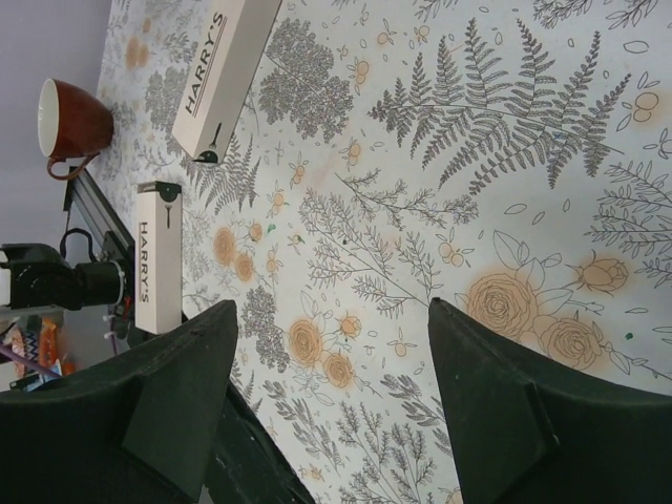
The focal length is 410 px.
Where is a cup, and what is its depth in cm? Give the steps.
Location: (76, 125)
Edge pixels: (38, 129), (112, 129)
Size in the image = 112 - 38 = 74 px
Actual size ≈ 10.7 cm
Distance from the camera = focal length * actual size / size in the image = 410 * 10.7 / 74 = 59.3 cm
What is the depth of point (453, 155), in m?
0.26
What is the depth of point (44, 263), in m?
0.50
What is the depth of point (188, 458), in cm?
10.2
